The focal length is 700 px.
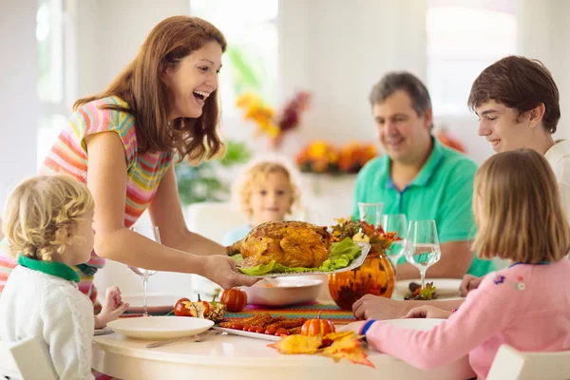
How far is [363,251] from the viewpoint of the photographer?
2.03 metres

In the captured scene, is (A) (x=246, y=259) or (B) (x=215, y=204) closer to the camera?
(A) (x=246, y=259)

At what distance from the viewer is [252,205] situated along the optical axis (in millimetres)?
3766

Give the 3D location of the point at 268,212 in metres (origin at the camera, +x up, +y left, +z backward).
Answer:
(-0.12, 0.09, -3.70)

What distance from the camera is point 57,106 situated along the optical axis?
14.1ft

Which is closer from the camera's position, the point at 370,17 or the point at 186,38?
the point at 186,38

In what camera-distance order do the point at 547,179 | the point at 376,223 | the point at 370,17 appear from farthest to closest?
the point at 370,17 → the point at 376,223 → the point at 547,179

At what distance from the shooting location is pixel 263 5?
18.7ft

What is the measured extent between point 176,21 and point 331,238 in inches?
33.0

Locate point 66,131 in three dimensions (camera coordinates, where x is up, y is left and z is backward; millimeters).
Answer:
(177, 663, -2125)

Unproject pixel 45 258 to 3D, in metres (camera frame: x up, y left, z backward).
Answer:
(-0.16, 0.55, -1.61)

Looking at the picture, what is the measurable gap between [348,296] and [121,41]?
3.52m

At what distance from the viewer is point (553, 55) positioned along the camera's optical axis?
4.88m

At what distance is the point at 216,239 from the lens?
3.81 meters

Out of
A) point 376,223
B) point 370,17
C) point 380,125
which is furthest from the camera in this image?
point 370,17

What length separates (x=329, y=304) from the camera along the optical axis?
2.28 metres

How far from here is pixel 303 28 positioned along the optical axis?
575 cm

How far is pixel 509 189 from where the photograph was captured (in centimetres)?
149

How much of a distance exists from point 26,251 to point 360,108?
4.36 metres

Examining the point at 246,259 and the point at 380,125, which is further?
the point at 380,125

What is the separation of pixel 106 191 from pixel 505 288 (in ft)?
3.59

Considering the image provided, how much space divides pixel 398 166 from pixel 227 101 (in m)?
2.44

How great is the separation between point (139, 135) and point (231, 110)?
365cm
